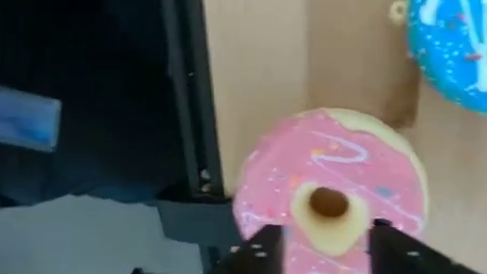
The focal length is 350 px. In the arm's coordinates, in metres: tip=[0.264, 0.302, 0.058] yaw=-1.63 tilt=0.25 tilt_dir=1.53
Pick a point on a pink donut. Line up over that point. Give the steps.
Pink donut: pixel (330, 197)
Spot straight below the gripper: (338, 191)
Error right in the picture: about -0.004 m
Error up in the picture: about -0.009 m
Picture right, in the arm's axes = (cos(yaw), sin(yaw)) = (cos(-1.63), sin(-1.63)) = (-0.059, -0.998)
Picture up, in the arm's axes = (-sin(yaw), cos(yaw)) = (0.998, -0.059)
Move = error right * picture right + error up * picture up = -0.004 * (-0.059, -0.998) + (-0.009) * (0.998, -0.059) = (-0.009, 0.005) m
Target = tip + move = (0.264, 0.302) + (-0.009, 0.005) = (0.255, 0.307) m
Distance to move = sqrt((-0.009)^2 + 0.005^2) = 0.010 m
Lined up already (within 0.02 m)? 0.010 < 0.02, so yes
